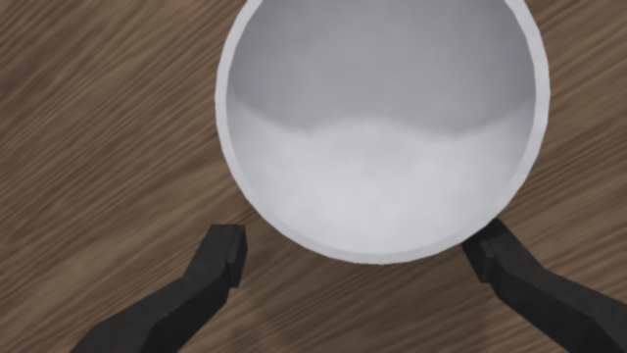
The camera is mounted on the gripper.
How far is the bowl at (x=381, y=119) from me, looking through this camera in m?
approximately 0.12 m
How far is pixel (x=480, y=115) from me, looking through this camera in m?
approximately 0.11 m
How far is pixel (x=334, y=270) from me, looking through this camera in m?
approximately 0.14 m
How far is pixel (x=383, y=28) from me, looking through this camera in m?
approximately 0.12 m
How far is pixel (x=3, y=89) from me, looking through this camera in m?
approximately 0.15 m
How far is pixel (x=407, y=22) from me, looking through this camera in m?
approximately 0.11 m
